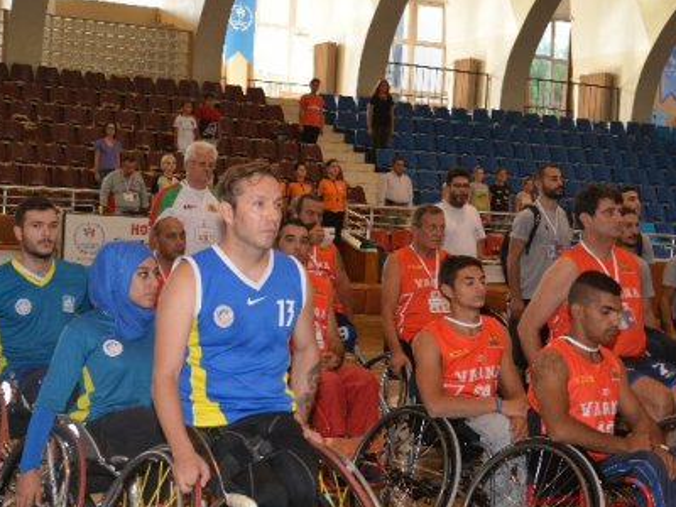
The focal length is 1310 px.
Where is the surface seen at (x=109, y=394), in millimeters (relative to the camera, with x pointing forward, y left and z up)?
(3829, 674, -416)

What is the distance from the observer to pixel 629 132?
20.1m

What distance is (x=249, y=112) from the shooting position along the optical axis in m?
16.1

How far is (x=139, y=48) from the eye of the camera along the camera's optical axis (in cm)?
1707

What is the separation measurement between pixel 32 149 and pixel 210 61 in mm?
4031

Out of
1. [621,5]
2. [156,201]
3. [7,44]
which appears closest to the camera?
[156,201]

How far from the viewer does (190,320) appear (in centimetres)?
314

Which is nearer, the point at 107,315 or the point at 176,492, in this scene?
the point at 176,492

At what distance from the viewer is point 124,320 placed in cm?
379

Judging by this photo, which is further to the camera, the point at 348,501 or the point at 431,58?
the point at 431,58

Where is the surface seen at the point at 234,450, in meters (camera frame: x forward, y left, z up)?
(3.15, 0.25, -0.47)

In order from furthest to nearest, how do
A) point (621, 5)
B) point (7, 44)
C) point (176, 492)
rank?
point (621, 5)
point (7, 44)
point (176, 492)

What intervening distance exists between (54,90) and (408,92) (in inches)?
319

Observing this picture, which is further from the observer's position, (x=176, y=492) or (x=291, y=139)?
(x=291, y=139)

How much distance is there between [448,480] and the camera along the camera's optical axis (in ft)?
14.7

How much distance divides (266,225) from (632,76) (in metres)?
18.4

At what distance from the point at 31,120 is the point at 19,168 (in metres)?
1.11

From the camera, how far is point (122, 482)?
3.18 metres

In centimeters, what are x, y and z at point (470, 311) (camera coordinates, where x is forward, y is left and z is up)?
(477, -47, -21)

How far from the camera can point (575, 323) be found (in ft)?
13.9

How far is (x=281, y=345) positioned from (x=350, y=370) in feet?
6.41

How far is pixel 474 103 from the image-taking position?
20440 millimetres

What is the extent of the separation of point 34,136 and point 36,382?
32.2 ft
